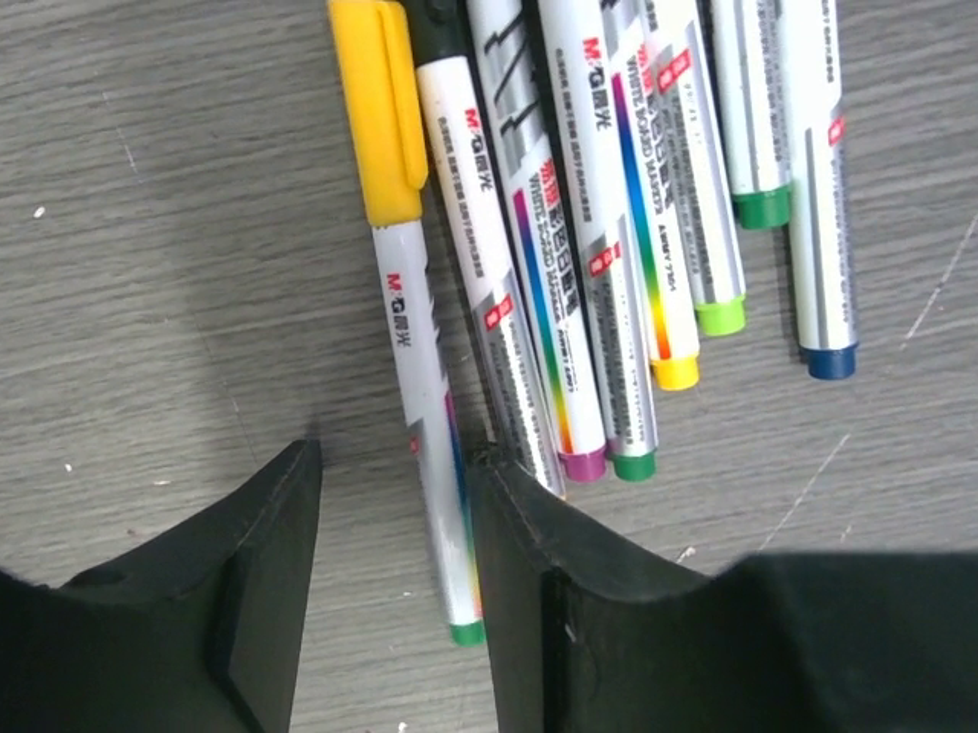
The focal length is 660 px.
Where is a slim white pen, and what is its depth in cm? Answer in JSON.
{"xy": [581, 72], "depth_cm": 11.4}
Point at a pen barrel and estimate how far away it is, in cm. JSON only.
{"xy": [401, 245], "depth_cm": 12.6}
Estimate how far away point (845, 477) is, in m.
0.154
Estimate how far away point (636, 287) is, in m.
0.130
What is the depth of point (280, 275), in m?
0.139
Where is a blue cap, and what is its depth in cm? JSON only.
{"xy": [833, 365], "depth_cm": 13.6}
